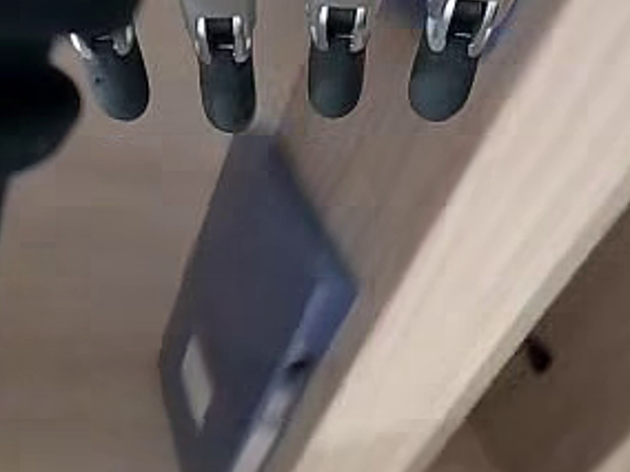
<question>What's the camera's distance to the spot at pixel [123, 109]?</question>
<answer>approximately 16.6 cm</answer>
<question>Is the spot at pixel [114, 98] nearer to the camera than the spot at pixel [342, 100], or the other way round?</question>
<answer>the spot at pixel [114, 98]</answer>
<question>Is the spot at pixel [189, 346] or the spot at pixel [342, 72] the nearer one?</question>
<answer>the spot at pixel [342, 72]</answer>
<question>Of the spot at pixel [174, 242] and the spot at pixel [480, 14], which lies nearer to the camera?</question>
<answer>the spot at pixel [480, 14]</answer>
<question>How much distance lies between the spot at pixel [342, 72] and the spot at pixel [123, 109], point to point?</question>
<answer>approximately 5.3 cm</answer>
